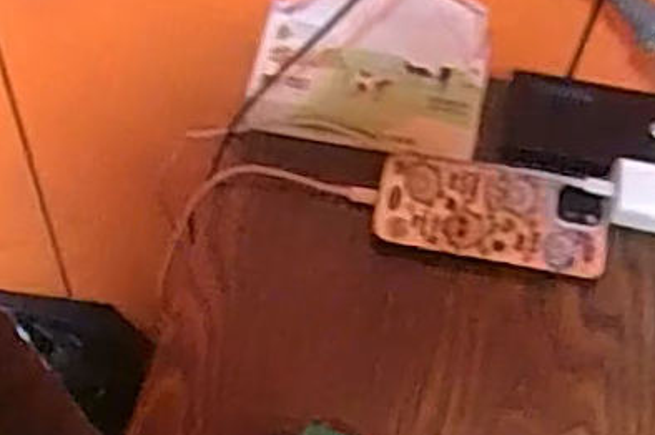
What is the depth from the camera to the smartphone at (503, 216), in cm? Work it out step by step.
Edges: (376, 192), (608, 234)
True size across the line of sight: about 14.5 cm
Size in the image = sqrt((608 - 376)^2 + (234 - 192)^2) = 236 px
Focal length: about 1010 px
Depth = focal length * true size / size in the image = 1010 * 14.5 / 236 = 62.1 cm
